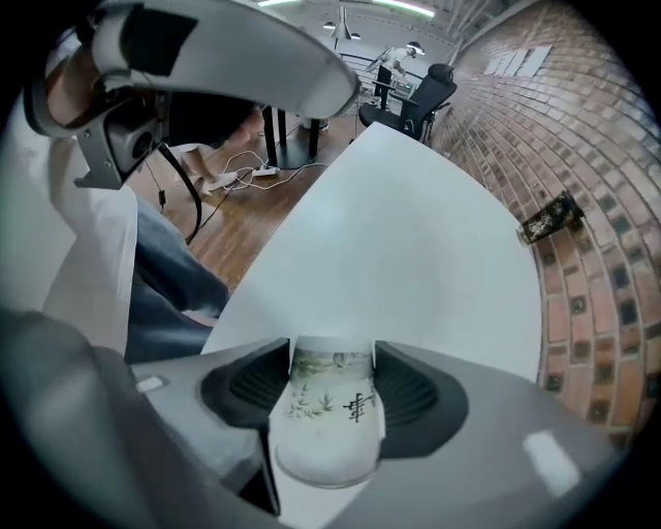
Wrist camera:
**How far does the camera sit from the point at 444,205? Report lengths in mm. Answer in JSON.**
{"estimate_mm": 240}

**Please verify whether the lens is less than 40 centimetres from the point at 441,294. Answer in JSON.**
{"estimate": true}

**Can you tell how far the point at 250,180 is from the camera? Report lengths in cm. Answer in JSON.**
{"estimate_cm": 116.8}

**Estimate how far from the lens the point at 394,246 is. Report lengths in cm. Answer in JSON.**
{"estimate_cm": 18.9}

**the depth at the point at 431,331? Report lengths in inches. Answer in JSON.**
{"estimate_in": 6.1}

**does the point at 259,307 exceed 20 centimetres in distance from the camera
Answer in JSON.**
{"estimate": false}

